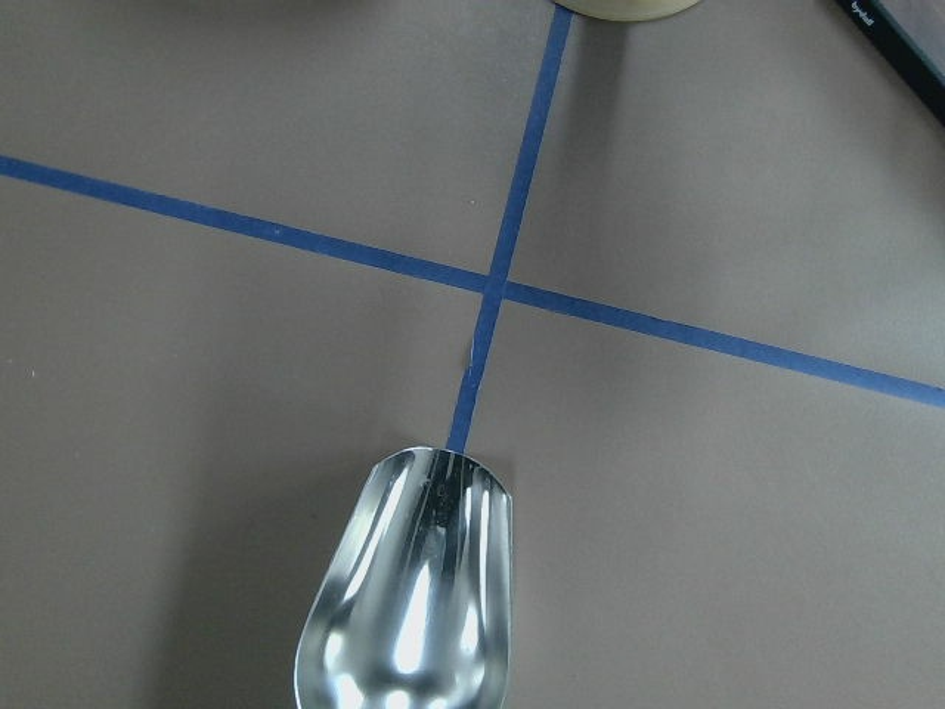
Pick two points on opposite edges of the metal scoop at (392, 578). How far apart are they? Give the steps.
True size: about 8.9 cm
Edges: (325, 578), (510, 578)
Size in pixels = 510 - 325 = 185 px
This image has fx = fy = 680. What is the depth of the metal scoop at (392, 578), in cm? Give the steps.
Distance from the camera = focal length * true size / size in pixels = 680 * 8.9 / 185 = 32.7 cm
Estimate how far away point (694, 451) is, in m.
0.36
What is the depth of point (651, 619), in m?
0.35
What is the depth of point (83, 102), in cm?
35.7
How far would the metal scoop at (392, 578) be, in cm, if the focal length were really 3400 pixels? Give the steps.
Distance from the camera = focal length * true size / size in pixels = 3400 * 8.9 / 185 = 163.6 cm
